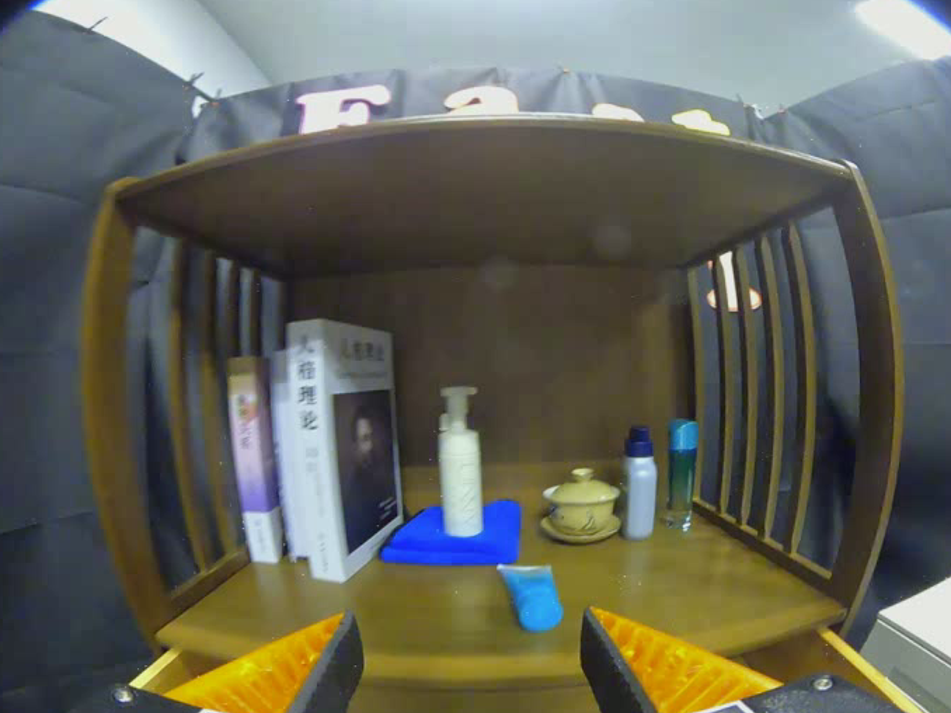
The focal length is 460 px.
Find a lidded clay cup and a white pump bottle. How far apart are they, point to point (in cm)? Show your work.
Lidded clay cup: pixel (581, 505), depth ~ 44.3 cm
White pump bottle: pixel (460, 465), depth ~ 46.7 cm
Gap in the image plane ~ 12.9 cm
Depth gap = 46.7 - 44.3 = 2.4 cm
Distance = sqrt(gap in the image plane**2 + depth gap**2) = sqrt(12.9**2 + 2.4**2) = 13.1 cm
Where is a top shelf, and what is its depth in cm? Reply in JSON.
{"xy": [480, 181], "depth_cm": 28.7}
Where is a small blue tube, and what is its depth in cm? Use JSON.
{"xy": [532, 597], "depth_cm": 30.5}
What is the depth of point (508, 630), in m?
0.298
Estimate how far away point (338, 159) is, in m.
0.237
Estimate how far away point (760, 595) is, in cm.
28.6
